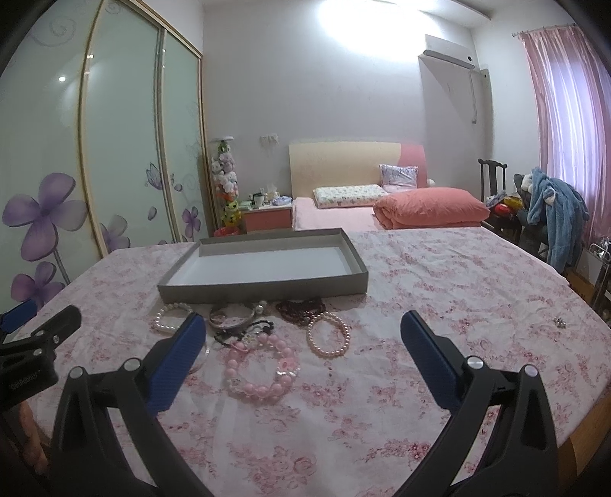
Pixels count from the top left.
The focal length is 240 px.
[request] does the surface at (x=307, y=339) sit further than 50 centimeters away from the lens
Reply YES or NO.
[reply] NO.
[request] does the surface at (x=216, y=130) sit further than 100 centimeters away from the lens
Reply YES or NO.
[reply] YES.
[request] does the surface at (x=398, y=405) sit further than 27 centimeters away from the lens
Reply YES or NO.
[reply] NO.
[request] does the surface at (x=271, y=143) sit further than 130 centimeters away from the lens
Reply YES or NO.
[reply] YES.
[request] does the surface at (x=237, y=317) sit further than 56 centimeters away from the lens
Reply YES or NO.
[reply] NO.
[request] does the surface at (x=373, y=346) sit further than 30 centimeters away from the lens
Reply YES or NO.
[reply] NO.
